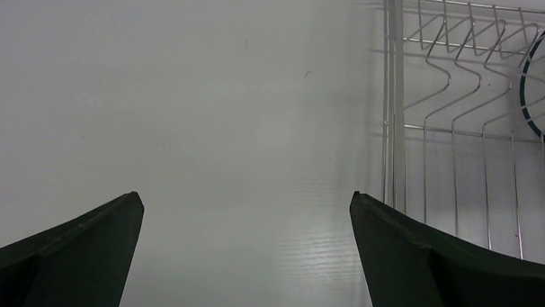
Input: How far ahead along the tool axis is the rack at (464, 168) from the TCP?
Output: 147 millimetres
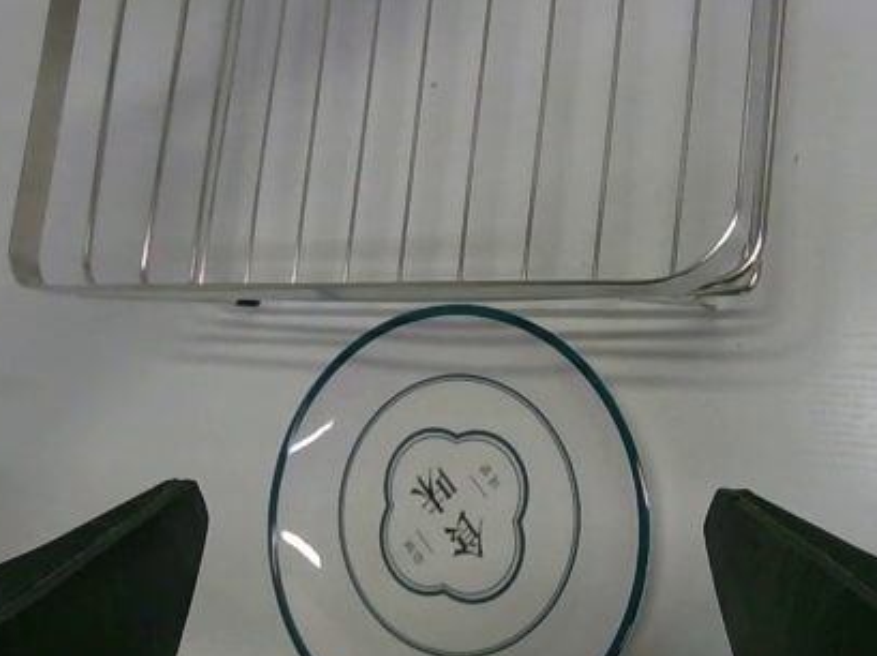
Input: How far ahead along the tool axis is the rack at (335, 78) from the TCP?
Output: 311 millimetres
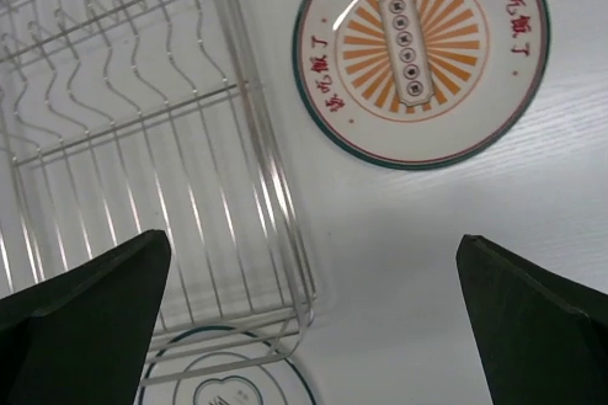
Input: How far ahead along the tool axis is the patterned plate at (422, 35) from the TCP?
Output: 266 millimetres
